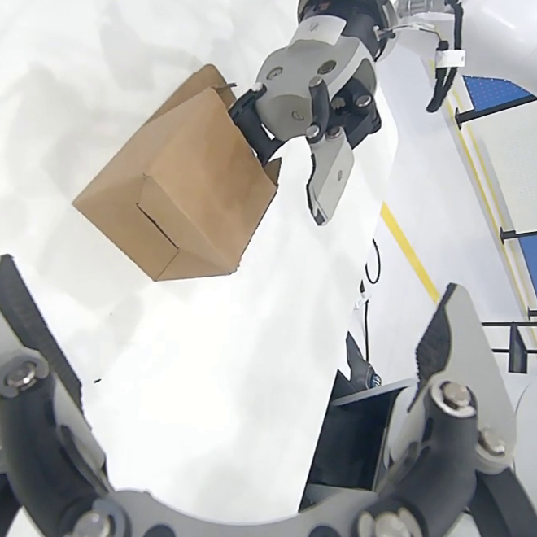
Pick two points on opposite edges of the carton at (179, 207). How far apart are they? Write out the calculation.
Physical size ≈ 11.1 cm
Endpoints: (131, 259), (244, 139)
Size in pixels = √((244 − 131)² + (259 − 139)²) = 165 px
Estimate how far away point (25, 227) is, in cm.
22.3
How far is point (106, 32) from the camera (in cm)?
27.4
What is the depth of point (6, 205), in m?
0.216
